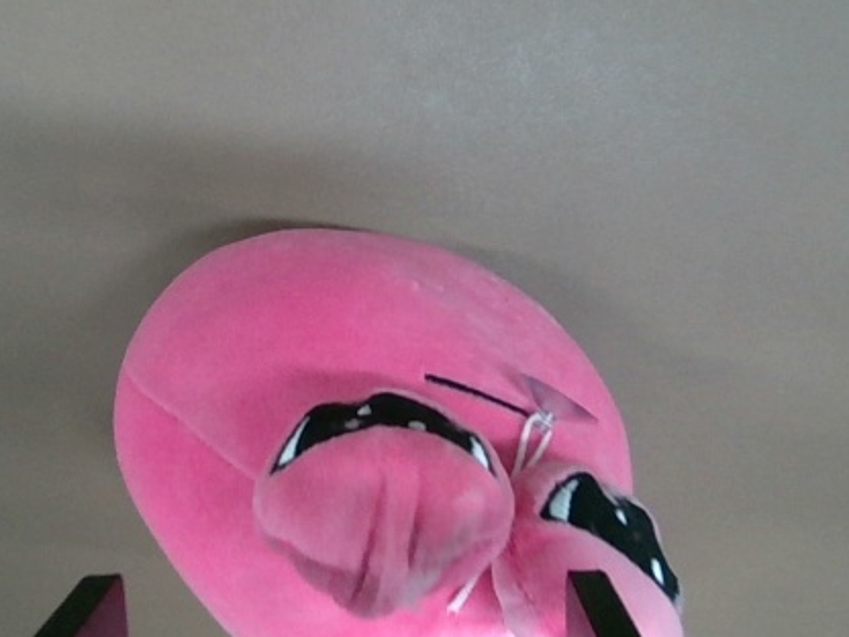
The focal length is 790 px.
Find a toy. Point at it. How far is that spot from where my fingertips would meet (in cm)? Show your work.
Where the fingertips would meet: pixel (346, 591), depth ~ 16.4 cm
Toy: pixel (374, 452), depth ~ 17.1 cm
Forward = object depth - fingertip depth = 17.1 - 16.4 = 0.7 cm
Right of the fingertips ~ 0.6 cm
Down from the fingertips ~ -2.8 cm
Straight-line distance = sqrt(forward**2 + right**2 + down**2) = sqrt(0.7**2 + 0.6**2 + (-2.8)**2) = 2.9 cm
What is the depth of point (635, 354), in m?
0.346
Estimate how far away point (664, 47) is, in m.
0.316
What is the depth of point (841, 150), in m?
0.329
